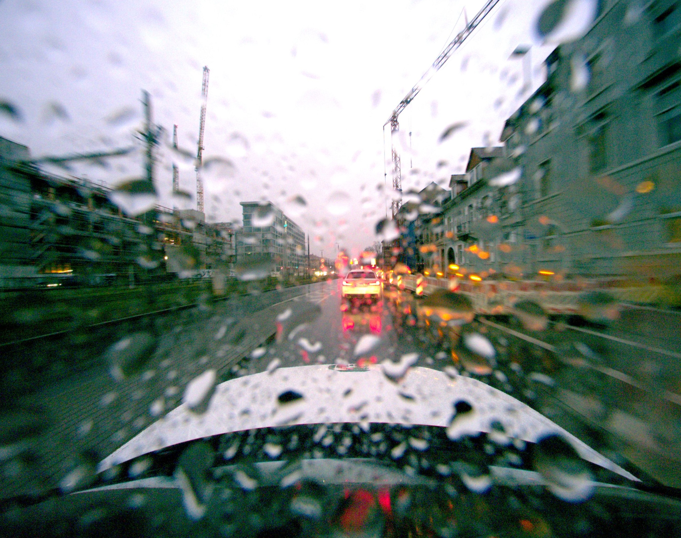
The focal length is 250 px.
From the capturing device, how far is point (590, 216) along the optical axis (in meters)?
11.9

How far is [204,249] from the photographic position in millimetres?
75284

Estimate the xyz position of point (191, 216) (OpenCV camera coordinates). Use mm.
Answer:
(-42409, -13723, 70123)

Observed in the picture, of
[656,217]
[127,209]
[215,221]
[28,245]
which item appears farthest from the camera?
[127,209]

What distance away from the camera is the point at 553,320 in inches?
73.9

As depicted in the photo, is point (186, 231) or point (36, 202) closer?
point (36, 202)

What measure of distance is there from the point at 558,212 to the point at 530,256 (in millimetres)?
3242

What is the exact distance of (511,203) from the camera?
18.0 metres

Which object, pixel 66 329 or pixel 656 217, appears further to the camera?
pixel 656 217

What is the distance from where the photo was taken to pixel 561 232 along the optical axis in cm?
1387

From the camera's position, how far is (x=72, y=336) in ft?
19.9

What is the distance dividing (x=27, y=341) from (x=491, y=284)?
11.3 metres

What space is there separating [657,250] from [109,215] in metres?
66.7

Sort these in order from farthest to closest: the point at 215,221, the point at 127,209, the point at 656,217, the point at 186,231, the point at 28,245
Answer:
1. the point at 186,231
2. the point at 127,209
3. the point at 28,245
4. the point at 215,221
5. the point at 656,217

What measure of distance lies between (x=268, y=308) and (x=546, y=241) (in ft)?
53.4

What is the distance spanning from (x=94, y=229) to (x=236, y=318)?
203 feet

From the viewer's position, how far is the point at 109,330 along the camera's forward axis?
6.89 metres

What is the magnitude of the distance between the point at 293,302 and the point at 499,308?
718cm

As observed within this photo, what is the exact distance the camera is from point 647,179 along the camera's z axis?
31.4 ft

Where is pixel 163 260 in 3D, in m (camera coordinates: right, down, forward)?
(-42.18, -1.50, 59.09)

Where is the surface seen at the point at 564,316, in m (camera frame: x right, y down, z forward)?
(1.59, 0.35, 1.85)

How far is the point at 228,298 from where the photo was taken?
12.9 meters

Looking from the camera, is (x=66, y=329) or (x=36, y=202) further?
(x=36, y=202)
